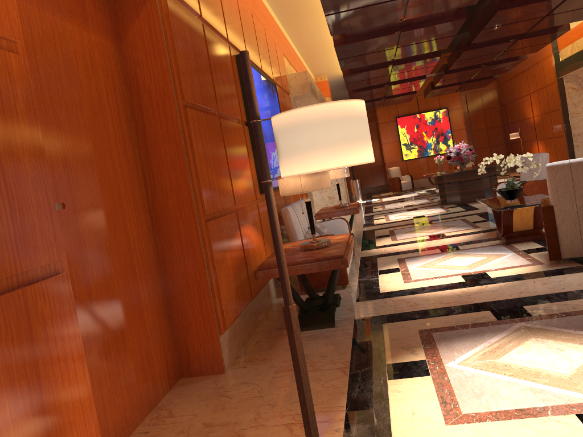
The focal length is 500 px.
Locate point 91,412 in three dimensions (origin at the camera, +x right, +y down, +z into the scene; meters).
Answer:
(-0.74, 0.79, 1.86)

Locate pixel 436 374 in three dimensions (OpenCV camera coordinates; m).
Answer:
(0.82, 1.00, 2.86)

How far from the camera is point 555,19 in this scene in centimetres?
930

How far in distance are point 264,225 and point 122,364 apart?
8.35 feet

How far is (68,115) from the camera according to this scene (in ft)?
8.84

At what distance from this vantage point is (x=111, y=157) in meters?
3.08

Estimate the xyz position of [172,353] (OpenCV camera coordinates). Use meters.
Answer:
(-0.81, 1.06, 3.45)

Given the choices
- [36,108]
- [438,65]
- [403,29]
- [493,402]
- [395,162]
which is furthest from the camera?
[395,162]

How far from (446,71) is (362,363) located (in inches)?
474

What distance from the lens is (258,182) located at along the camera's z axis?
5.22m

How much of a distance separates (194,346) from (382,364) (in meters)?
1.28

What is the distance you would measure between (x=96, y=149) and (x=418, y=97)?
59.3 ft

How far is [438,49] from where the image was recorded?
10.2 m

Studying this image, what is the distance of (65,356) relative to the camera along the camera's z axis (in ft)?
5.82

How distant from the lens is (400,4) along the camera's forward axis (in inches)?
267

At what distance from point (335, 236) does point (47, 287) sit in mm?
3417

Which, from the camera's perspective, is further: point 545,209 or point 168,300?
point 545,209

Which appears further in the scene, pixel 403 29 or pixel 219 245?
pixel 403 29

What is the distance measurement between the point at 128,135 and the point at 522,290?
130 inches

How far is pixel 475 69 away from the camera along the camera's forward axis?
1366cm

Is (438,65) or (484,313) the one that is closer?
(484,313)

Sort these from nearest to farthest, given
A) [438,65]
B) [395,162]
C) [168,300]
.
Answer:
[168,300] < [438,65] < [395,162]

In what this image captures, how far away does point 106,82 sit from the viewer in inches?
125
